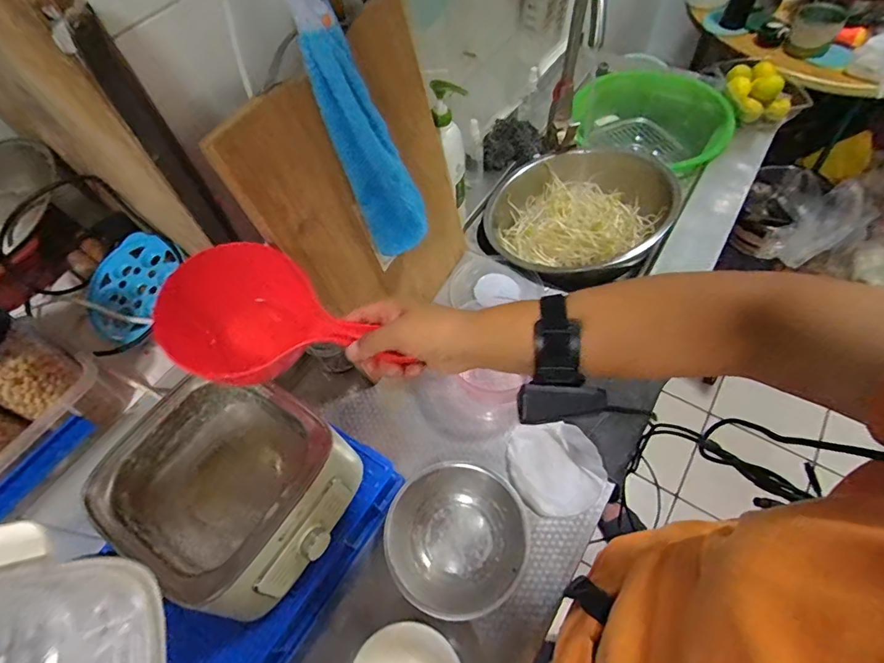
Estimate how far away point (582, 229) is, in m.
0.88
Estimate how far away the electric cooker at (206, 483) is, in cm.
54.6
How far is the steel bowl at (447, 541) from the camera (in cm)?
63.4
